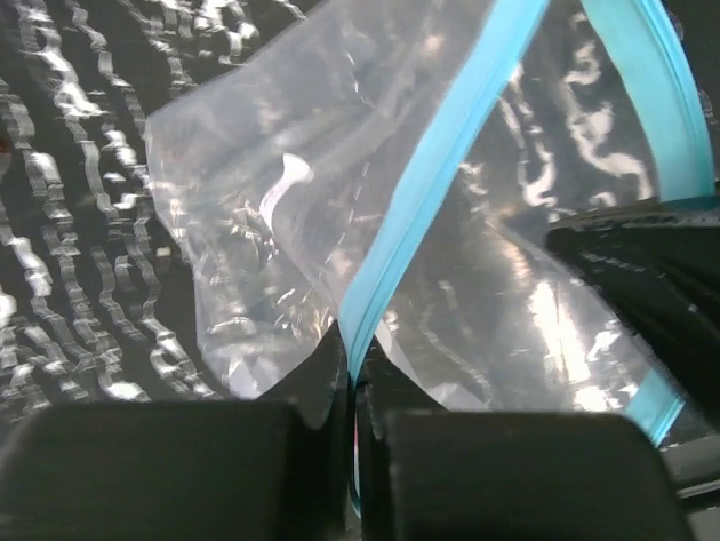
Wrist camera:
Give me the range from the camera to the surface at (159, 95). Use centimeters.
32.0 cm
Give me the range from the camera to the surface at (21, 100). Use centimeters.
34.7 cm
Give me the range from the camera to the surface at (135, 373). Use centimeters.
35.3 cm
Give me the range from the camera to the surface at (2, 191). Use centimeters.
36.1 cm
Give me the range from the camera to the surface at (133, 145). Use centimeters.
32.9 cm
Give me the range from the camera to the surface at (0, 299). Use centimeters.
37.6 cm
